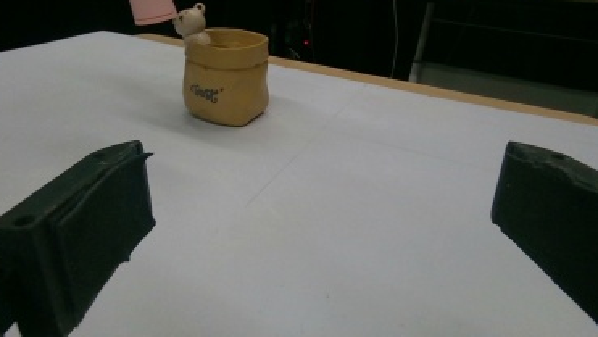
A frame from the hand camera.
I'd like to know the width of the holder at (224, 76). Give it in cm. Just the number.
7.7
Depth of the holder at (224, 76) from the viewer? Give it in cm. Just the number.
31.0
